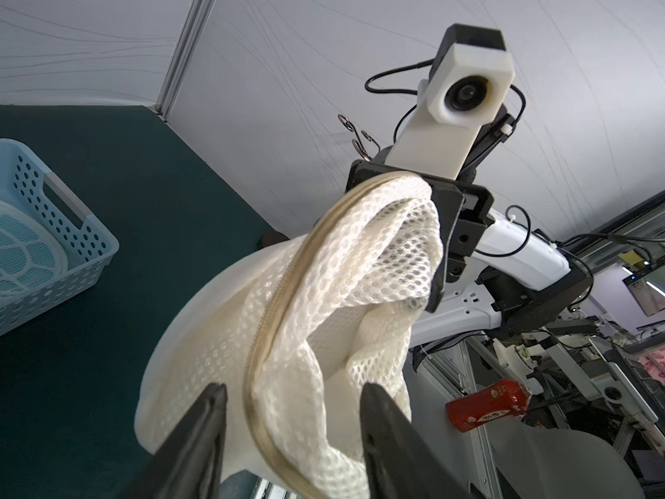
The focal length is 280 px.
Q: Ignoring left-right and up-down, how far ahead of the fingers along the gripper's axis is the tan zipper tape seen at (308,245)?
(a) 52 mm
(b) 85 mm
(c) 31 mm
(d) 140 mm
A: c
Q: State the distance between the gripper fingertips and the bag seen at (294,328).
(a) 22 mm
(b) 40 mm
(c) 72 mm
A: a
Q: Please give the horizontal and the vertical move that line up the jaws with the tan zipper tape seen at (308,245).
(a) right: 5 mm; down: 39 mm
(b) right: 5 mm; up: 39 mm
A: b
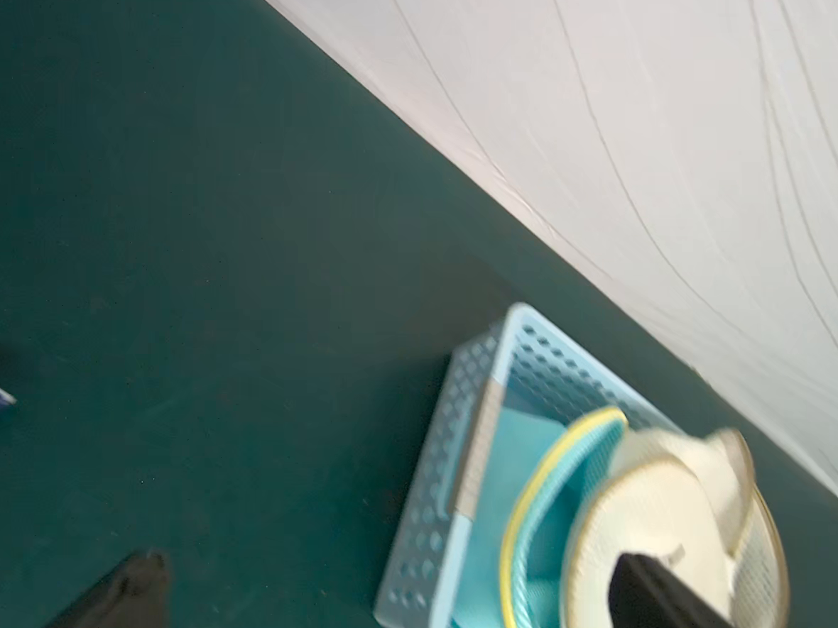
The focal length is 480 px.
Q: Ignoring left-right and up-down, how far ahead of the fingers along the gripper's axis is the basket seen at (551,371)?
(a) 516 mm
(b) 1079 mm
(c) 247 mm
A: c
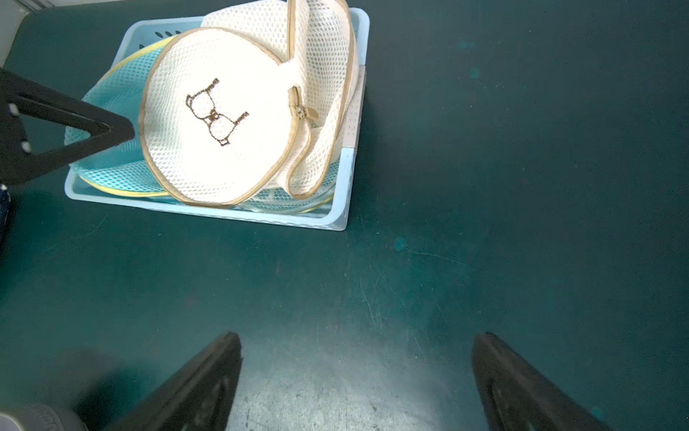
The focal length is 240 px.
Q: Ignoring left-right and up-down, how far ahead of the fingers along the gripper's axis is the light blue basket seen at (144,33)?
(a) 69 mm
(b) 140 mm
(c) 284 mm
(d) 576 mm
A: c
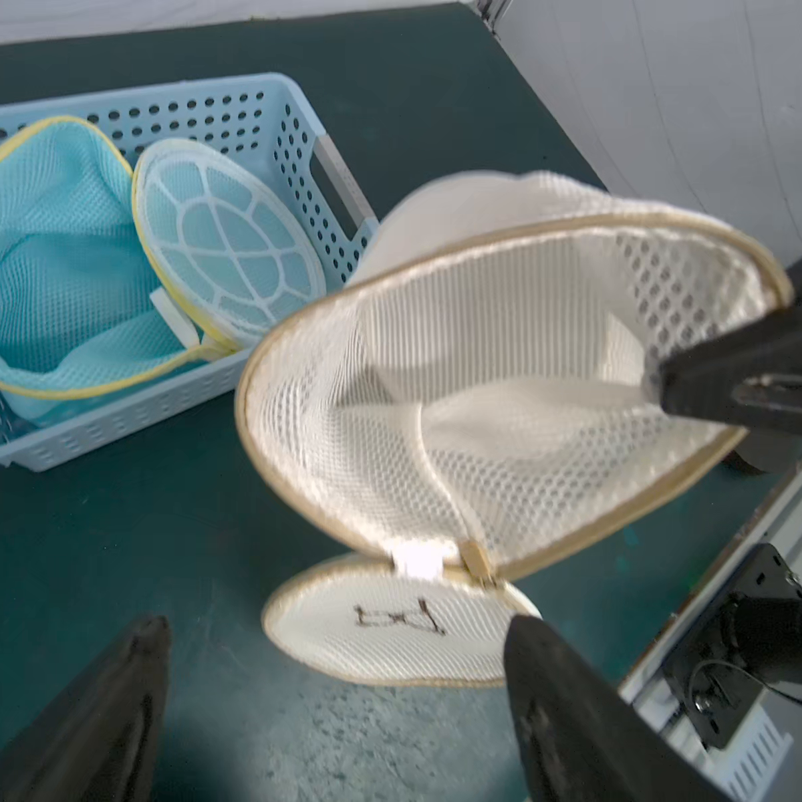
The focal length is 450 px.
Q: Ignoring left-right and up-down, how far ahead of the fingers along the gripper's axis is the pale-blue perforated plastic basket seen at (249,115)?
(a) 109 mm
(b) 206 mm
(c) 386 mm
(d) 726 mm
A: c
